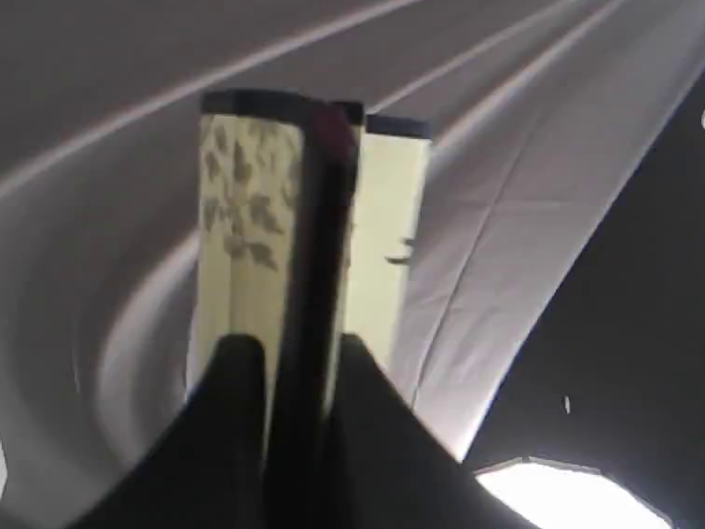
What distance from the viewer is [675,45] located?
1.498m

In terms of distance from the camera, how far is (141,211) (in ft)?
4.875

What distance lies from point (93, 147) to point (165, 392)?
2.725 ft

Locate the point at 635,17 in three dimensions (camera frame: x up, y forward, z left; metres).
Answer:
(0.407, 1.406, -0.462)

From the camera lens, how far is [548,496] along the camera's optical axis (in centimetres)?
338.0

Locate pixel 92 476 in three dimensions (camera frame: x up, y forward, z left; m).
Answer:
(-0.562, 2.244, 0.691)

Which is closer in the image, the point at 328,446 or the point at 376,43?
the point at 328,446

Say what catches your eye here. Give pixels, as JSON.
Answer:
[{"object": "dark guard", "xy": [311, 281]}]

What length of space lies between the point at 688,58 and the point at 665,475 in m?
3.568

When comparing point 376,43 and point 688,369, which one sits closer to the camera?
point 376,43

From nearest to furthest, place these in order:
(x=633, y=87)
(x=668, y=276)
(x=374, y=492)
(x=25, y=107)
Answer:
(x=374, y=492) < (x=25, y=107) < (x=633, y=87) < (x=668, y=276)

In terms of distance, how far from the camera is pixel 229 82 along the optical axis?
1.282 meters

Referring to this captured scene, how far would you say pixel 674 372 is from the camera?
4187 mm

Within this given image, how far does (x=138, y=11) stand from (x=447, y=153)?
0.656 metres

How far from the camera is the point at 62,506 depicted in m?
2.332

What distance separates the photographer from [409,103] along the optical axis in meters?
1.420

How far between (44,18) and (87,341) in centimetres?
84.2

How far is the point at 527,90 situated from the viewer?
1.491 m
